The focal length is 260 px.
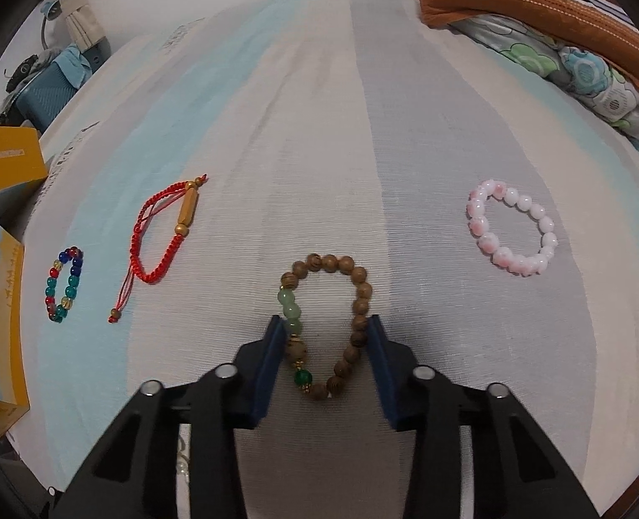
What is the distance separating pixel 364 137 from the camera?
0.174 meters

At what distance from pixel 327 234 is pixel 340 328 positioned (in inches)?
1.98

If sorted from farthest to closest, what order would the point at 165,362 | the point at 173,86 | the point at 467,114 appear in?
the point at 173,86, the point at 467,114, the point at 165,362

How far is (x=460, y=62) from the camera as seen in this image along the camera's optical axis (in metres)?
0.272

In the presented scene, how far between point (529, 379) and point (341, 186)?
159 millimetres

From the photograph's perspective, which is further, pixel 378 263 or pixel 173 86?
pixel 173 86

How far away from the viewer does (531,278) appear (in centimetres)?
11.6

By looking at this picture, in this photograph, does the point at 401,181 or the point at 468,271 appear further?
the point at 401,181

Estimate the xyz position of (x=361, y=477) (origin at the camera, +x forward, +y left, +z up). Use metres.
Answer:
(0.085, -0.018, -0.099)

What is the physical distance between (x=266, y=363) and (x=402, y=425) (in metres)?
0.049

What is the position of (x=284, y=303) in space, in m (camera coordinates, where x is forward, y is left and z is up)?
(0.118, 0.016, -0.020)

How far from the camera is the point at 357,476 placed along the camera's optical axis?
8.5 centimetres

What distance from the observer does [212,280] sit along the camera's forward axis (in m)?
0.129

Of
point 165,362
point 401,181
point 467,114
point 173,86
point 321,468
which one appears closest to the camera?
point 321,468

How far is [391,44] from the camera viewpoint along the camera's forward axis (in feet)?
0.979

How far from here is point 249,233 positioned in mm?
140

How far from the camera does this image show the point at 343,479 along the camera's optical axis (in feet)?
0.278

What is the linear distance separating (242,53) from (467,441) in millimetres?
525

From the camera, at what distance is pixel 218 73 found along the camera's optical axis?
0.910 feet

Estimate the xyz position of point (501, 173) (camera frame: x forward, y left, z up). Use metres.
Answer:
(0.153, -0.138, 0.066)

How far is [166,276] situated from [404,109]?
227 mm
